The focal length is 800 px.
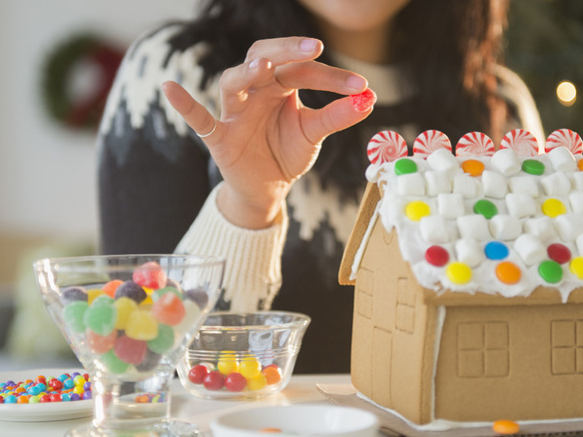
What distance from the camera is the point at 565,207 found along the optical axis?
64cm

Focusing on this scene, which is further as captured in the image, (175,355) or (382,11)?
(382,11)

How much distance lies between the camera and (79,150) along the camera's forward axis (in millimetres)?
3623

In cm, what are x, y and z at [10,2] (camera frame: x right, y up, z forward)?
(-122, 94, 352)

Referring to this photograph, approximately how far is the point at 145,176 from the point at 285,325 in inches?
20.6

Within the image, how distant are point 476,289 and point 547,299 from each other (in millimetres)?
61

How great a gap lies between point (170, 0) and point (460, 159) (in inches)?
124

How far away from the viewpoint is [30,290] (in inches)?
111

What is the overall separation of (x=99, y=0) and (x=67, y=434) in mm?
3267

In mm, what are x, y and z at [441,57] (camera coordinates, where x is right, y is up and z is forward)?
(269, 288, 1423)

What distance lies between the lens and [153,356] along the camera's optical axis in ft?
1.91

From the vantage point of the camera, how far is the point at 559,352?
0.62m

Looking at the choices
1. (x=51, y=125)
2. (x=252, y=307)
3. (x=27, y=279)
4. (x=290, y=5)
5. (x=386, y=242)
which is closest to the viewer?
(x=386, y=242)

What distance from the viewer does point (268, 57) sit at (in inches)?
28.4

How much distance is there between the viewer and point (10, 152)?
358cm

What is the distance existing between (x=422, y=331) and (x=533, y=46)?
70.6 inches

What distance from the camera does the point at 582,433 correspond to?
59 centimetres

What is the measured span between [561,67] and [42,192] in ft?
7.79

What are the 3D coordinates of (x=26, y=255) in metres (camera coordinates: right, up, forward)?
(-1.07, -0.15, 3.27)

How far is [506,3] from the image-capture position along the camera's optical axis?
1.91 metres

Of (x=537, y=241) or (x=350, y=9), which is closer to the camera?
(x=537, y=241)

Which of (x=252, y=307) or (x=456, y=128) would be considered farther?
(x=456, y=128)

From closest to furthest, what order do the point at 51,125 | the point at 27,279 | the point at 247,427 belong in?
the point at 247,427, the point at 27,279, the point at 51,125
